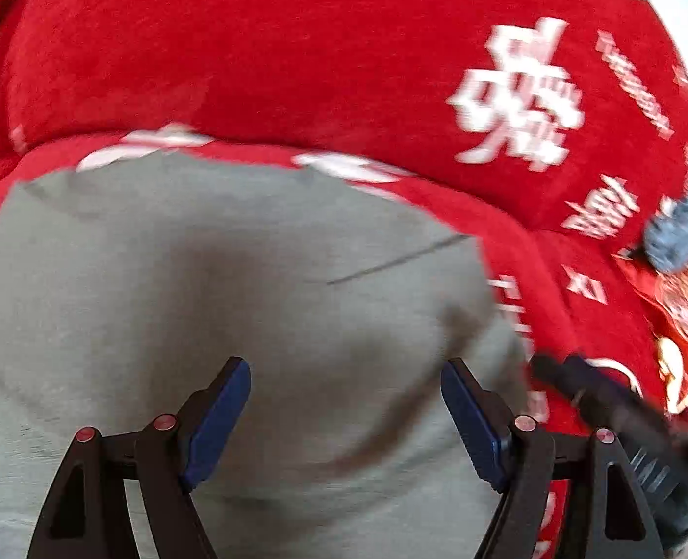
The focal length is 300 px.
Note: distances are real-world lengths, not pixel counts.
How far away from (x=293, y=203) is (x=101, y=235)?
14.8cm

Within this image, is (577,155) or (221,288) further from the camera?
(577,155)

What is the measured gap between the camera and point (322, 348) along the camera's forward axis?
0.555 feet

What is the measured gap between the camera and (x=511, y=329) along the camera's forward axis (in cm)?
22.9

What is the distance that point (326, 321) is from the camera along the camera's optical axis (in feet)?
0.590

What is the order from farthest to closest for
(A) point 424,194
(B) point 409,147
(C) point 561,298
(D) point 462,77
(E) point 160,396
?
1. (C) point 561,298
2. (A) point 424,194
3. (B) point 409,147
4. (D) point 462,77
5. (E) point 160,396

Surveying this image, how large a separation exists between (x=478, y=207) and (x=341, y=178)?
19.5 cm

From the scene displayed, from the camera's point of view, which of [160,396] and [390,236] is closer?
[160,396]

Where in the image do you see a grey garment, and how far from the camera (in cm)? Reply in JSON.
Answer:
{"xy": [225, 299], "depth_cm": 16.6}

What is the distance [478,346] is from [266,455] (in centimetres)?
16.2

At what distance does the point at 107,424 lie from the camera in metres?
0.104

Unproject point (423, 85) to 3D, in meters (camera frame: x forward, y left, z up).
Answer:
(0.218, -0.069, 0.169)

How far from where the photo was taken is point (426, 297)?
214 mm

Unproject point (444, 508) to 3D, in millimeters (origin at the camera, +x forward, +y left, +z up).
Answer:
(132, -59, -134)

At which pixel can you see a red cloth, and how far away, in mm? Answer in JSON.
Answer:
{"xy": [293, 44], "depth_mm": 180}

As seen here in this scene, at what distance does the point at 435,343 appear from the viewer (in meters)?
0.194

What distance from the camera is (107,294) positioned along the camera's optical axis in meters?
0.139

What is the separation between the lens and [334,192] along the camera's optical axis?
9.67 inches

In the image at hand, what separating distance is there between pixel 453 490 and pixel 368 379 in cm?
8.9
